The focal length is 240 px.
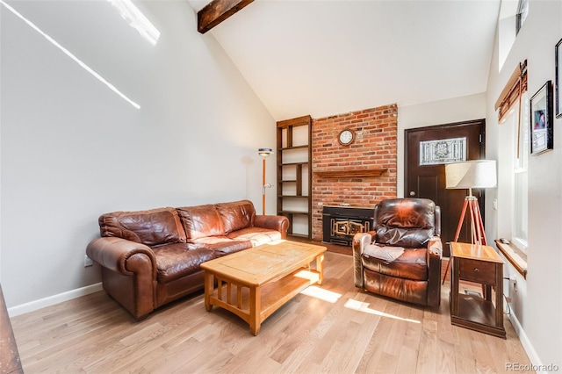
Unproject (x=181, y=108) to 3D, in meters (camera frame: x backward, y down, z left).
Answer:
(-3.23, -1.07, 1.36)

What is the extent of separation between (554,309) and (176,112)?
3790 millimetres

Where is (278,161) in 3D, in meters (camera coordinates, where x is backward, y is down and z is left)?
(-5.01, -0.55, 0.05)

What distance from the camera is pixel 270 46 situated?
3.57 metres

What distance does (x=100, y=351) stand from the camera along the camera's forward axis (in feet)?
5.20

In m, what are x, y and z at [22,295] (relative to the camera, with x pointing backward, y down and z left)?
(-2.05, 0.94, 2.25)

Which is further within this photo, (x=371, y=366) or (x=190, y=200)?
(x=190, y=200)

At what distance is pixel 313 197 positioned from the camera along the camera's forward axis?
4.61 metres

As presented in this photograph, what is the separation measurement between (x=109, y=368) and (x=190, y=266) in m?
0.89

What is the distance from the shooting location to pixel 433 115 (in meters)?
3.53

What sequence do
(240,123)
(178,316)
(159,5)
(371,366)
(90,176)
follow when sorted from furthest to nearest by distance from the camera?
(240,123)
(159,5)
(90,176)
(178,316)
(371,366)

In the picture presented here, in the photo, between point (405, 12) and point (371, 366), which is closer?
point (371, 366)

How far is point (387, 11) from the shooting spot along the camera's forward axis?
269cm

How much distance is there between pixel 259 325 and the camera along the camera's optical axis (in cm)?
175

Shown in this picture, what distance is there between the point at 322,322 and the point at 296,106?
3.68 meters

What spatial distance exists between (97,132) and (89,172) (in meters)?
0.43

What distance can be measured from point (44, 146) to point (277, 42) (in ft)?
9.94

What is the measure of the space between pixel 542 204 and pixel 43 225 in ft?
12.4

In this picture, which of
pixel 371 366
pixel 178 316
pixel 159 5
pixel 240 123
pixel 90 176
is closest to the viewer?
pixel 371 366

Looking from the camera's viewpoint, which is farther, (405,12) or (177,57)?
(177,57)

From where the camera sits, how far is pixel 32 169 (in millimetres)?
2100

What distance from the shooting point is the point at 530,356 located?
1462mm

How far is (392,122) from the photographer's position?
379cm
